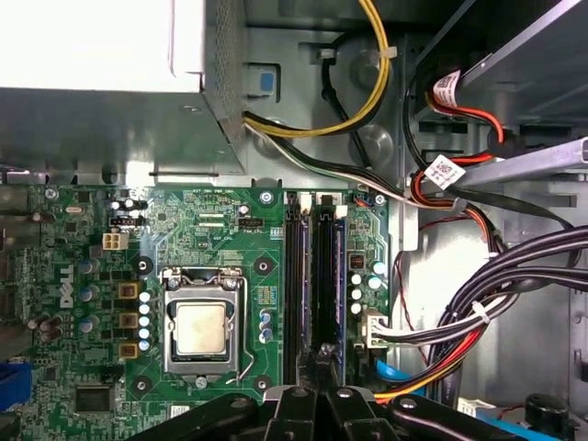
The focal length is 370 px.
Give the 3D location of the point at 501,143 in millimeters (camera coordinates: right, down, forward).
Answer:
(94, -37, 163)

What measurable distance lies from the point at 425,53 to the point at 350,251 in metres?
0.132

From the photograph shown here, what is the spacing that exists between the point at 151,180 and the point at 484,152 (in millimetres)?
194

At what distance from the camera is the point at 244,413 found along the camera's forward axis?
0.094m

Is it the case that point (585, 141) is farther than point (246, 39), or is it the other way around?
point (246, 39)

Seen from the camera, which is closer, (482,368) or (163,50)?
(163,50)

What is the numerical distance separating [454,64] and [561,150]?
0.086 m

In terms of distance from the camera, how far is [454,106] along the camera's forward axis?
17.8 cm

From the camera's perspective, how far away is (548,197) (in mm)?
200

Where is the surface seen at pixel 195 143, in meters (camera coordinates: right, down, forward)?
(-0.040, -0.033, 0.149)

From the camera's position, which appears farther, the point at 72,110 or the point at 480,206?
the point at 480,206

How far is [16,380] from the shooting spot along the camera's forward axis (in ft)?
0.697

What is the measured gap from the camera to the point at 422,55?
22.8cm

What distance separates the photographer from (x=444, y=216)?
253 millimetres

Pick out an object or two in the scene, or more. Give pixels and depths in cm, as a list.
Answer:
- green board (212, 231): 23.1 cm
- processor socket (203, 325): 22.4 cm

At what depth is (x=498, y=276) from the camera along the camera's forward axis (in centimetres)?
18.3

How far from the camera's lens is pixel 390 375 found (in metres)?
0.205

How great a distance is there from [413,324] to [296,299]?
89 mm
